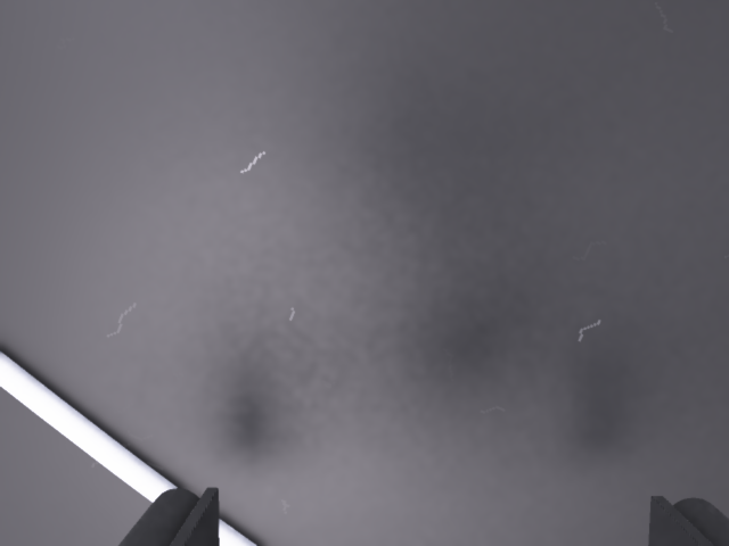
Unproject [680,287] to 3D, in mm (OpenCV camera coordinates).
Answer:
(80, 4, 148)

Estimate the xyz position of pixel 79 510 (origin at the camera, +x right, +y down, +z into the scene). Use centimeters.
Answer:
(-7.4, 6.1, 15.2)

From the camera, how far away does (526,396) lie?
150 mm

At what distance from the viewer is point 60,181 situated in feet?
0.48

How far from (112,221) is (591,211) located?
120 mm

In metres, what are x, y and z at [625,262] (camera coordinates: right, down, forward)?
(0.066, -0.003, 0.147)

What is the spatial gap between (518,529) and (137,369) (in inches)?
4.20

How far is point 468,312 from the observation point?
14.8 centimetres

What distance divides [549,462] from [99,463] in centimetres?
11.6

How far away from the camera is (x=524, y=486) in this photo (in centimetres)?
15.1

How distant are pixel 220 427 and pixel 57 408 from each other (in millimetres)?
40

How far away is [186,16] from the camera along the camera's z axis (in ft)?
0.47

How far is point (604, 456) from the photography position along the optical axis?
0.15 meters

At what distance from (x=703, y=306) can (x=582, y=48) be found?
2.81 inches

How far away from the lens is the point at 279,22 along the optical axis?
0.14m

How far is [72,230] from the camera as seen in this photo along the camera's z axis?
14.7cm

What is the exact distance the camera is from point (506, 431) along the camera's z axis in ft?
0.49

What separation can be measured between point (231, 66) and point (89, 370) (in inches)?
3.32
